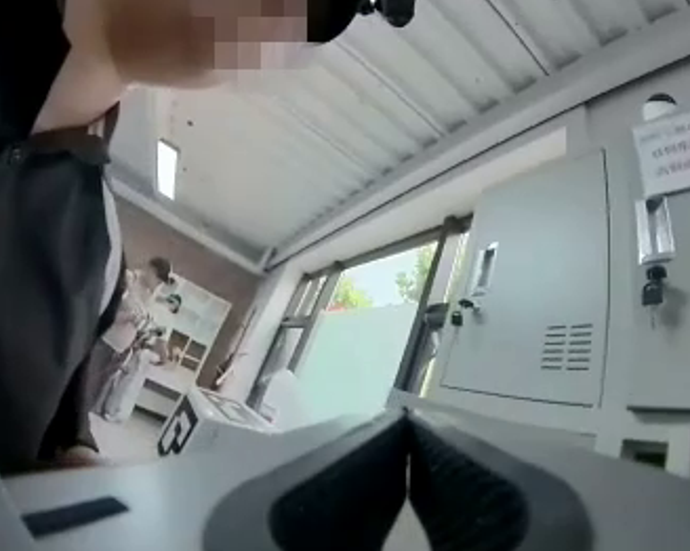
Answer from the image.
Depth of the hanging key near column 651, row 287 from the viewer (m)? Just the number. -> 0.24
Find the distance between pixel column 674, row 158 and the camera. Give it in m. Just the number. -> 0.26
Depth-wise, which is further back, pixel column 203, row 234 or pixel column 449, row 221? -> pixel column 203, row 234
For my depth test, please say which of pixel column 577, row 5 and pixel column 133, row 198 is the farther object. -> pixel column 133, row 198
which one is more distant pixel column 285, row 240 or pixel column 543, row 59 -> pixel column 285, row 240
